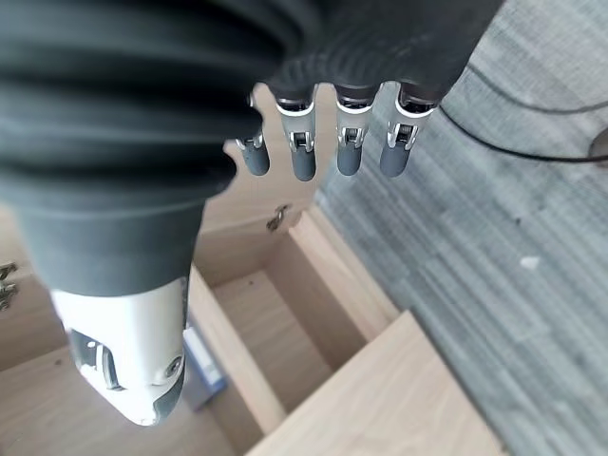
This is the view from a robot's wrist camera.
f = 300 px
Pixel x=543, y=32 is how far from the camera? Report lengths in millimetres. That's 493 millimetres.
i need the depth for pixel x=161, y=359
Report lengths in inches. 2.7 inches, roughly.
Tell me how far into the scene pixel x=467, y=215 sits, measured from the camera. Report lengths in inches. Its depth is about 25.8 inches.
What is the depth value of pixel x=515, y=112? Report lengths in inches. Somewhere near 21.7 inches.
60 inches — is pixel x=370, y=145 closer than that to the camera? Yes.
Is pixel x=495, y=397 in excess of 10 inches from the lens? Yes.
